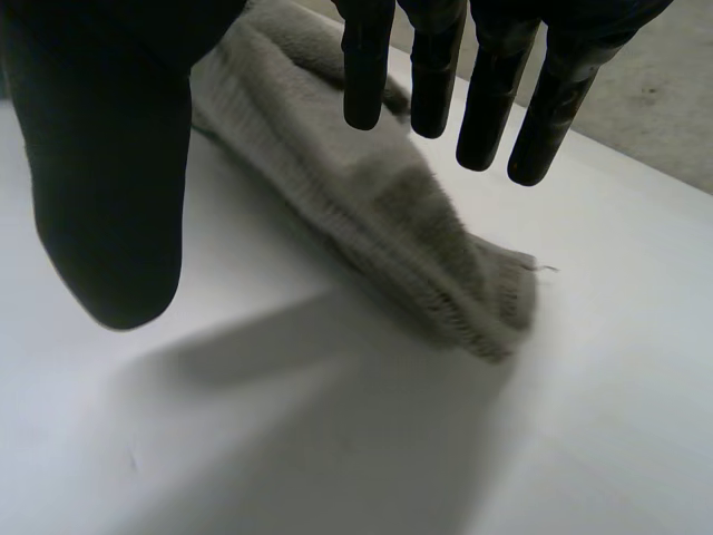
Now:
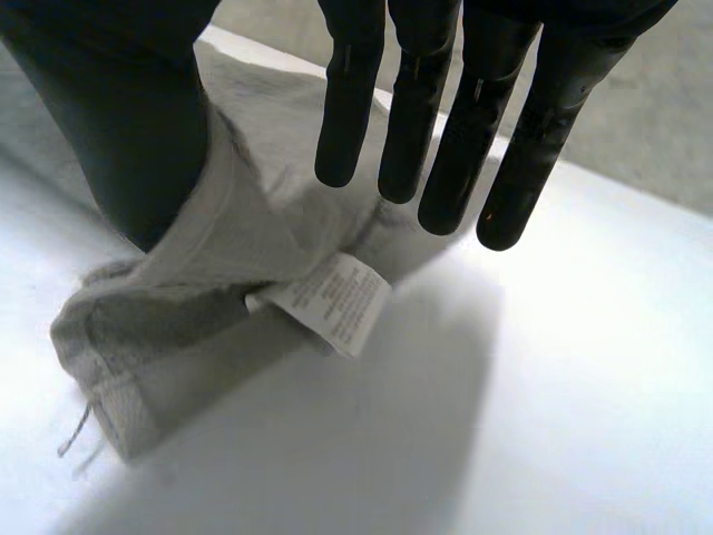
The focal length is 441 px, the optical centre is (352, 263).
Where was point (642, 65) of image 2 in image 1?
out of view
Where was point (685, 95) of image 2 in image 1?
out of view
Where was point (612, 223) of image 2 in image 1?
out of view
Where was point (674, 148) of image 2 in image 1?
out of view
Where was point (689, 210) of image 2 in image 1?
out of view
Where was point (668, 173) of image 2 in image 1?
out of view
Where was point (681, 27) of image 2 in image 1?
out of view
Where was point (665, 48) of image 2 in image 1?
out of view
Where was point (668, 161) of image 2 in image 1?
out of view
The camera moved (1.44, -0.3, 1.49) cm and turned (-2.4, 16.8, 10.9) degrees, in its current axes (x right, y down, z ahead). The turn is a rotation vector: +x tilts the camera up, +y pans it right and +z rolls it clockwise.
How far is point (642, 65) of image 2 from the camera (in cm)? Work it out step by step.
Same point in image 1: out of view, so can't triangulate
Depth ≈ 51.7 cm
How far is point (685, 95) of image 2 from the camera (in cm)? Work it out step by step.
Same point in image 1: out of view, so can't triangulate
Depth ≈ 51.5 cm
